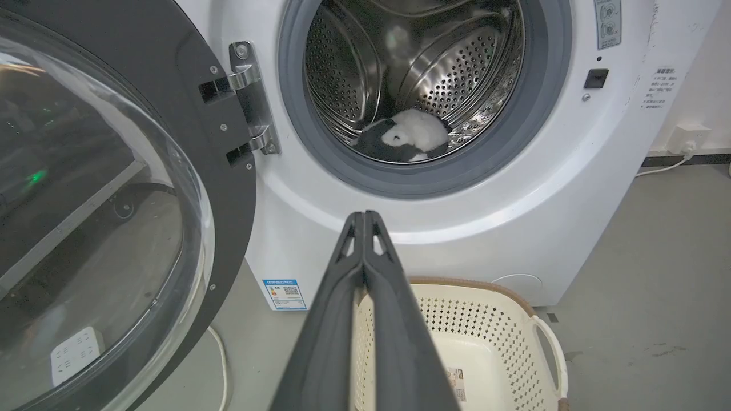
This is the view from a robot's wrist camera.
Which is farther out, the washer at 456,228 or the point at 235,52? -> The washer at 456,228
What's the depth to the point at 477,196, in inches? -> About 16.7 inches
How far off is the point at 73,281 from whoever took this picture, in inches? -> About 9.5 inches
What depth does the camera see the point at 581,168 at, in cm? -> About 36.6 centimeters
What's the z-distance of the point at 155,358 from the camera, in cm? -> About 22.2 centimeters
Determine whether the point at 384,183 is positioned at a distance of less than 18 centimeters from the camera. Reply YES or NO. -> NO
